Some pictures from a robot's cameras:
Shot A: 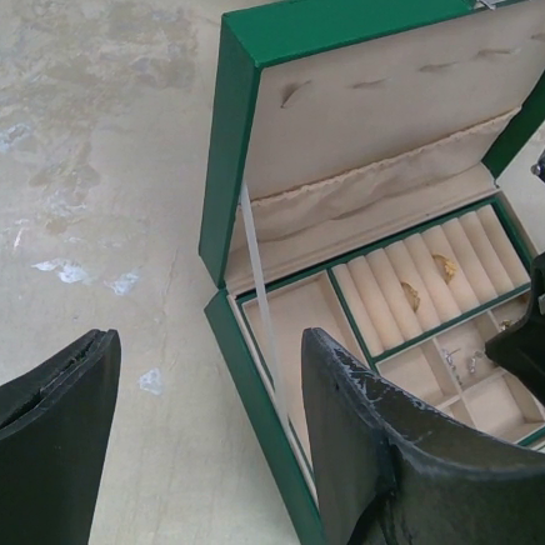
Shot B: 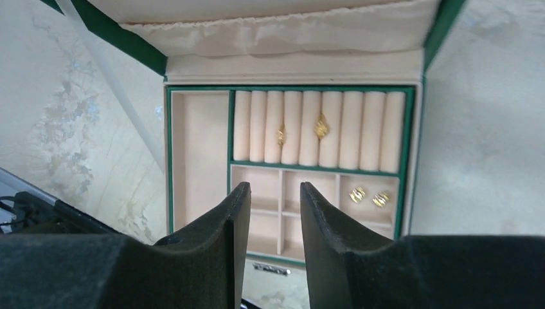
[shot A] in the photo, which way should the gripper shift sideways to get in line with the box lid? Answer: right
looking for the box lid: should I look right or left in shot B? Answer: left
